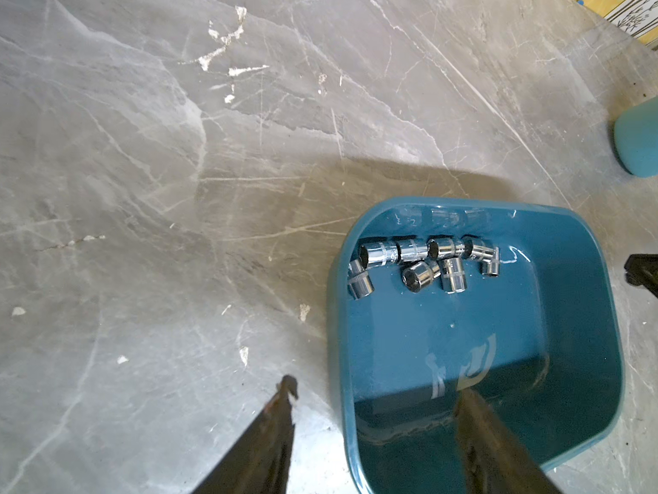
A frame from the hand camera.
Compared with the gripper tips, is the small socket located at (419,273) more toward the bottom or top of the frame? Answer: Top
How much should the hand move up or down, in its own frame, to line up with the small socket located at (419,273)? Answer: 2.8 centimetres down
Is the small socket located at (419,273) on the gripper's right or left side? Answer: Right
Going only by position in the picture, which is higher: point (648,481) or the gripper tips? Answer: The gripper tips
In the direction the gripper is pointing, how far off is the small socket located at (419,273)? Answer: Approx. 12.4 centimetres
